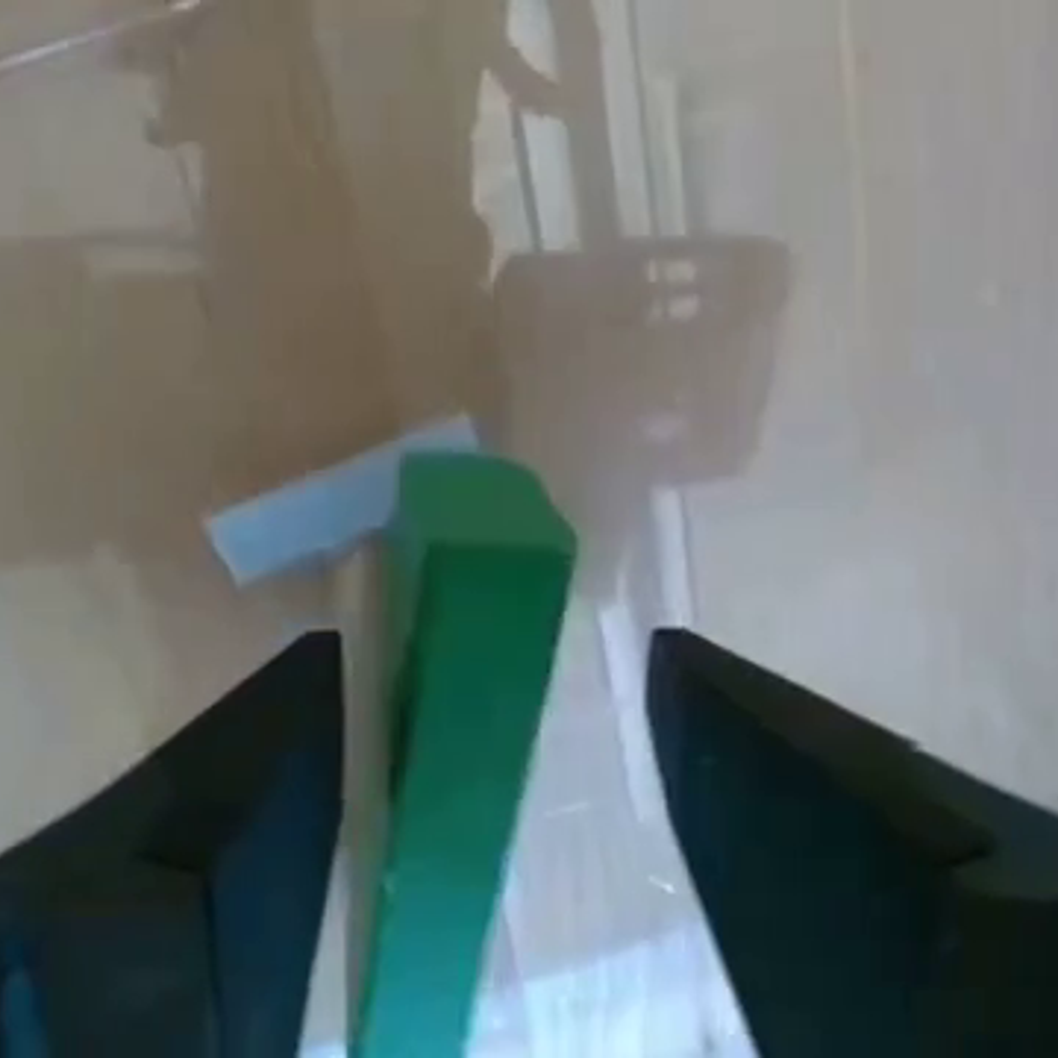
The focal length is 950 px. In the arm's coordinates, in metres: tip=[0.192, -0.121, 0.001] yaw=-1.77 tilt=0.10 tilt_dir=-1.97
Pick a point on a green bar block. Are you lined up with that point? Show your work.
Green bar block: at (459, 692)
Going straight down, the gripper lands at: (485, 684)
Offset right in the image: about -0.007 m
Offset up in the image: about 0.013 m
Image right, in the arm's axes = (cos(yaw), sin(yaw)) = (cos(-1.77), sin(-1.77)) = (-0.198, -0.980)
Image up, in the arm's axes = (-sin(yaw), cos(yaw)) = (0.980, -0.198)
Move = offset right * image right + offset up * image up = -0.007 * (-0.198, -0.980) + 0.013 * (0.980, -0.198) = (0.014, 0.004) m
Target = tip + move = (0.192, -0.121) + (0.014, 0.004) = (0.206, -0.117) m
Distance to move = sqrt(0.014^2 + 0.004^2) = 0.015 m
Lined up (within 0.02 m)? 0.015 < 0.02, so yes
